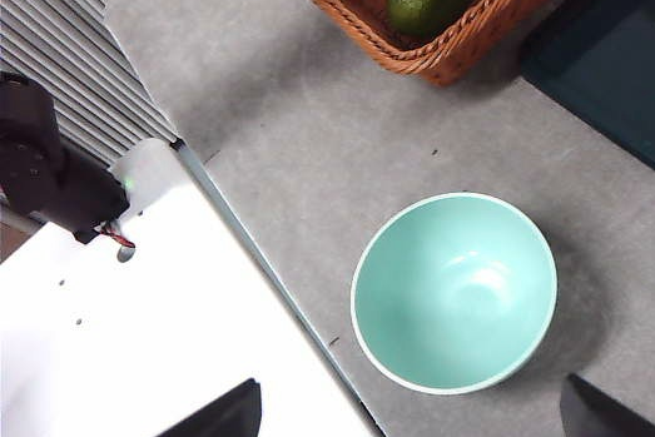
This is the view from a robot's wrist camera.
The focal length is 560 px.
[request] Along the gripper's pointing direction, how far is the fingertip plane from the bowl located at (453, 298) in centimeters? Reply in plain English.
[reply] About 23.3 cm along the axis.
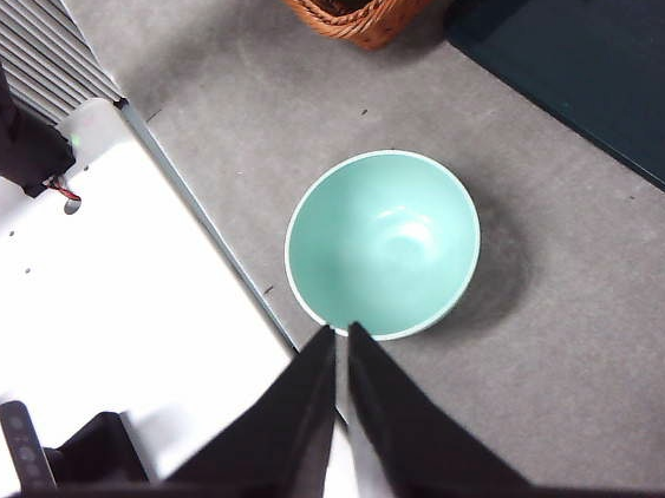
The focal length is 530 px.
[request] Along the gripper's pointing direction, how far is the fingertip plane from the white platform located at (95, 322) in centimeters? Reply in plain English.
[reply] About 26.8 cm along the axis.
